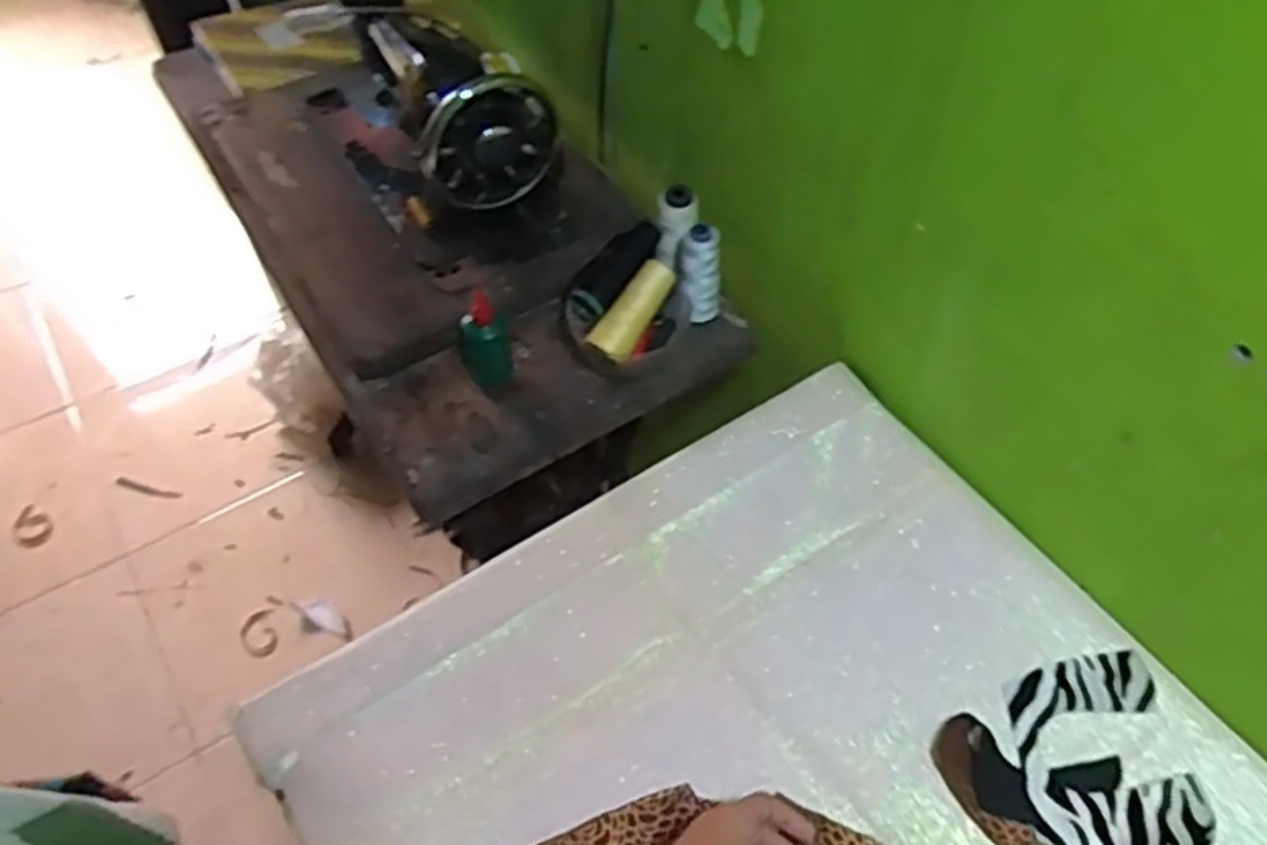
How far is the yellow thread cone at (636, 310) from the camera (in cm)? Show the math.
Edges: (666, 265), (603, 354)
True size ≈ 10.7 cm
Size in the image = √((666 - 603)² + (354 - 265)²) = 109 px
Focal length ≈ 910 px
Distance = focal length · true size / size in the image = 910 · 10.7 / 109 = 89.3 cm
